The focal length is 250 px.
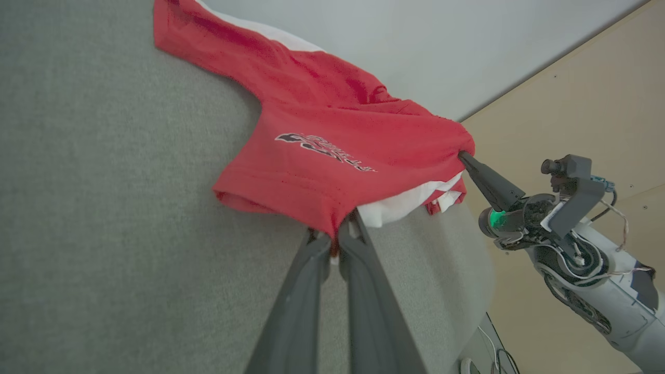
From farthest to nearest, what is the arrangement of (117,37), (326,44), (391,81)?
(391,81)
(326,44)
(117,37)

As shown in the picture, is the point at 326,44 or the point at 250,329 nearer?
the point at 250,329

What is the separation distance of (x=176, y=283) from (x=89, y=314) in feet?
0.135

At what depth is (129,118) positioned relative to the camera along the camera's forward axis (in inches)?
6.81

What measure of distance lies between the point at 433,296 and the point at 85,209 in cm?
40.9

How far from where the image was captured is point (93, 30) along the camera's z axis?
191mm

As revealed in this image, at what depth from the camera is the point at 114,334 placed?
0.385 feet

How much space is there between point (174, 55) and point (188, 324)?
244 mm

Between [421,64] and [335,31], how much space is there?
12.68 inches

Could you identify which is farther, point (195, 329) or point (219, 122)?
point (219, 122)

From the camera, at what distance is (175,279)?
0.148 meters

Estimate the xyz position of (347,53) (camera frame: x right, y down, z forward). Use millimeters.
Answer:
(35, -322, 554)

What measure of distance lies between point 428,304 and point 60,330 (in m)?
0.381

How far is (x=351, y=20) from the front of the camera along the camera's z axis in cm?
48.6

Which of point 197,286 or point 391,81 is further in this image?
point 391,81

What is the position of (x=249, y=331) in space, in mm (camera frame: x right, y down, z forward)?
(-55, 90, 165)

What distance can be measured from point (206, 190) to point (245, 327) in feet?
0.337

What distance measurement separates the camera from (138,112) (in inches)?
7.12

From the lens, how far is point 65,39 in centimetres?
17.0

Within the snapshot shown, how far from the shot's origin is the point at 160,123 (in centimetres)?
18.9

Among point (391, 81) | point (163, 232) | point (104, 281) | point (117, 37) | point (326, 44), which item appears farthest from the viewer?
point (391, 81)

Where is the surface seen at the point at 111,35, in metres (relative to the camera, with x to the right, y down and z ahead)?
(-0.189, -0.139, 0.201)

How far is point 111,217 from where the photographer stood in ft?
0.453
